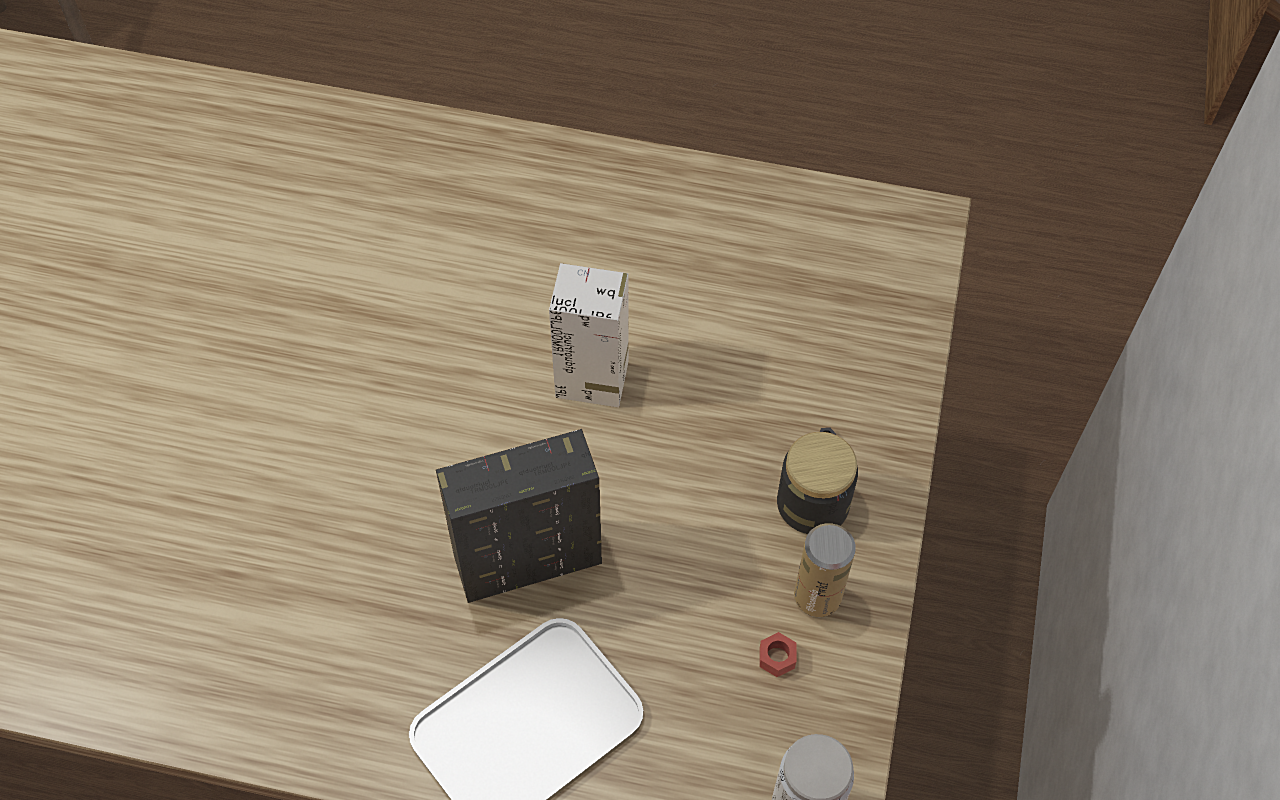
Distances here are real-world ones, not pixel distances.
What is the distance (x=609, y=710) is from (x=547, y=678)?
76 millimetres

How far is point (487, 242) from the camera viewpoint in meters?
2.062

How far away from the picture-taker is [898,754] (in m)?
2.533

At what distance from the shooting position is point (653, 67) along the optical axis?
10.635 ft

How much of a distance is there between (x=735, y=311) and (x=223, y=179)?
26.94 inches

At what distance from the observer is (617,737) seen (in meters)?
1.733

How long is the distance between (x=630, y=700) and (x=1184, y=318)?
2.683 ft

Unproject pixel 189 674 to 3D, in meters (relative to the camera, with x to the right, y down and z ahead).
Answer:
(-0.487, 0.296, 1.768)

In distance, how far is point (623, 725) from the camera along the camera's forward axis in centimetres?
174.0

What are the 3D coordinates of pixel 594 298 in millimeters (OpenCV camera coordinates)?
(-50, -111, 1792)

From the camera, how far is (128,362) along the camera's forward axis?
1968mm

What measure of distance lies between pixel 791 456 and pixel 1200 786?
53.6 cm

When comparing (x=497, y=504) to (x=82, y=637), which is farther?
(x=82, y=637)

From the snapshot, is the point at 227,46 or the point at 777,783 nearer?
the point at 777,783

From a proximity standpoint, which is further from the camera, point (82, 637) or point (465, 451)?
point (465, 451)

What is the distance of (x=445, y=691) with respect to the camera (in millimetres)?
1761

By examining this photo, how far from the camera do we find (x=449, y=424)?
6.326 feet
